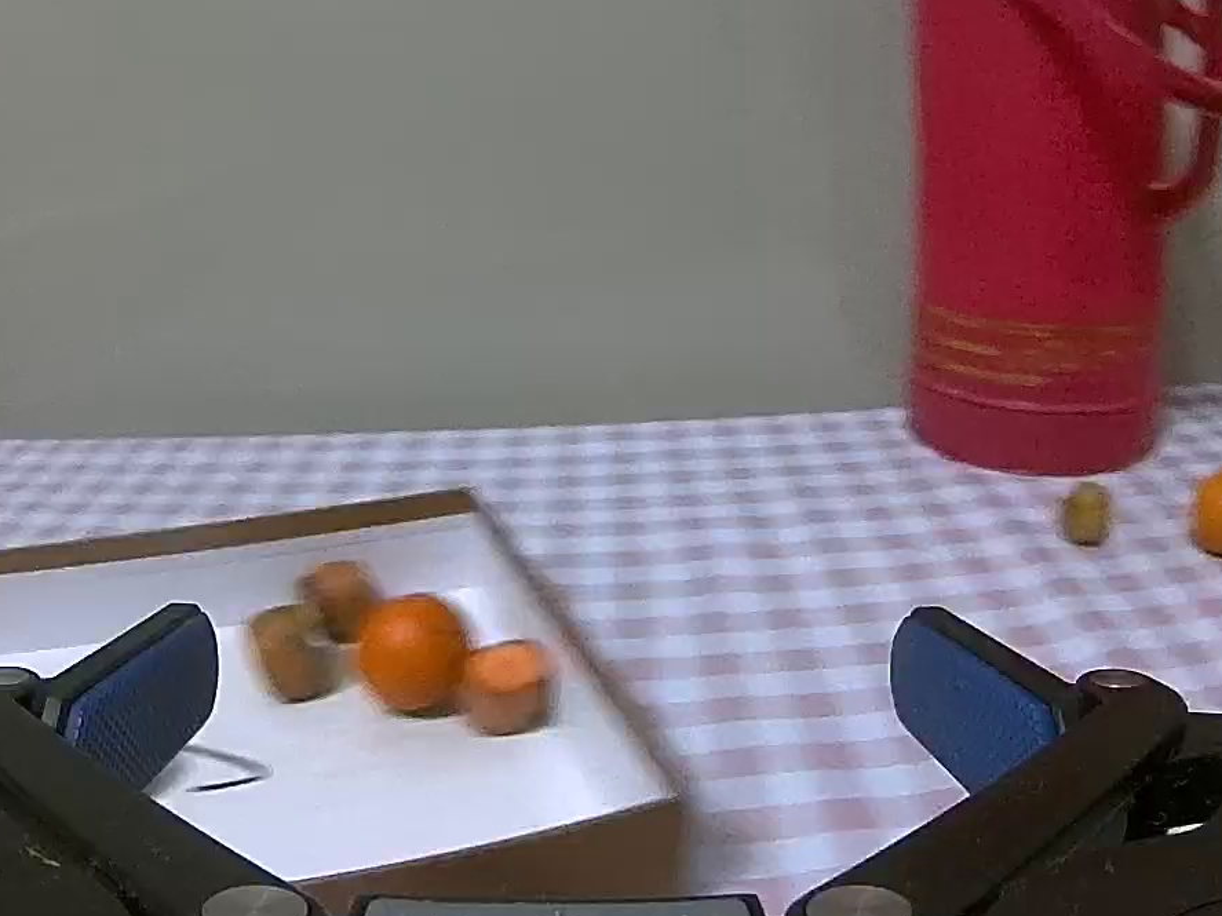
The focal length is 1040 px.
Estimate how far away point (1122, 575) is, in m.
0.39
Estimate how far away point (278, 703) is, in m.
0.34
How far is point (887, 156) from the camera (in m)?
0.61
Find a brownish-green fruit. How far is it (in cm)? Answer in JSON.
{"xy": [1086, 511], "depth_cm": 40.8}
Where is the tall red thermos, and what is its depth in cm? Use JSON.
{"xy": [1055, 130], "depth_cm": 44.8}
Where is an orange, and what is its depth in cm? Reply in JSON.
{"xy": [411, 649], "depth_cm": 32.1}
